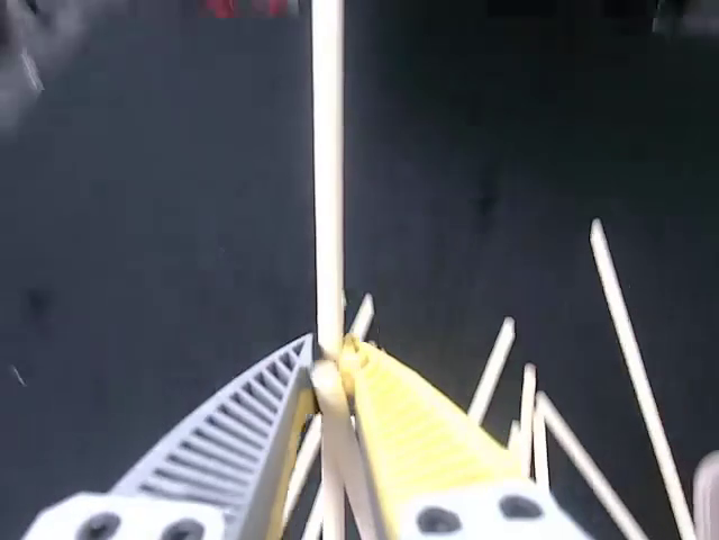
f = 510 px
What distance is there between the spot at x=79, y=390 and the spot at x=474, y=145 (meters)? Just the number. 0.295
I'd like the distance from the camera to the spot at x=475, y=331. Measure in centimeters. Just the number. 28.7
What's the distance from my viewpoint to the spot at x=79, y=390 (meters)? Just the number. 0.306
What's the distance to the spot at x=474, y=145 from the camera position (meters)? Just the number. 0.348
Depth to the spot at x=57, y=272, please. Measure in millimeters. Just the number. 351
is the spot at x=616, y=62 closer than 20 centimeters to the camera No.
